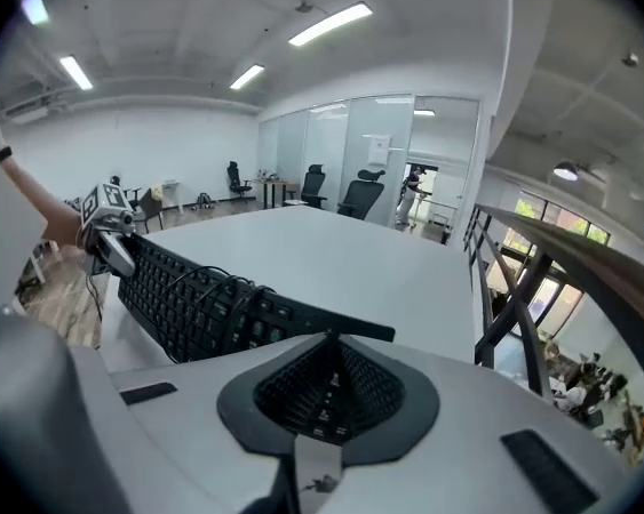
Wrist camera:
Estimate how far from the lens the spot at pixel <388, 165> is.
230.6 cm
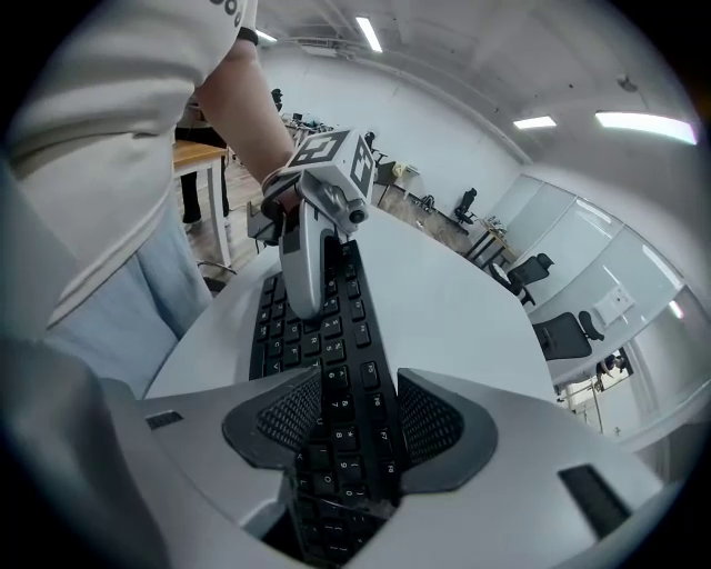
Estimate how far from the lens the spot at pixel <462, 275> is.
50.5 cm
